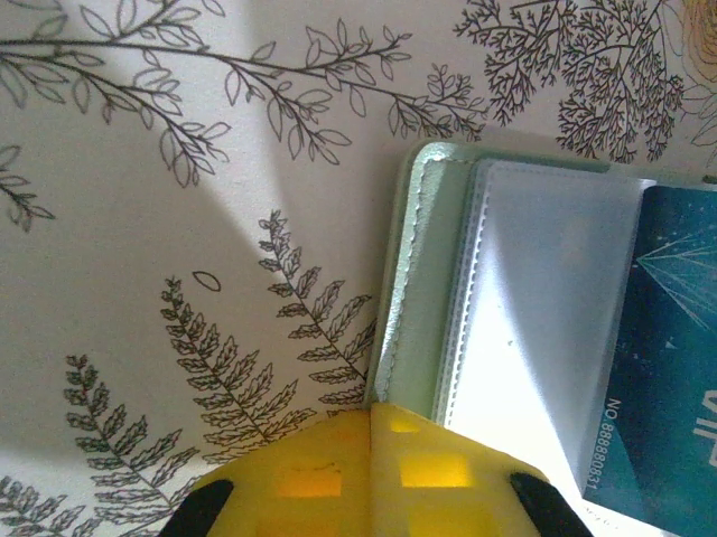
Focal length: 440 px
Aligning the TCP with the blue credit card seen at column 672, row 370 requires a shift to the right.
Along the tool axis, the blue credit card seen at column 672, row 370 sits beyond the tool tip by 1.4cm.
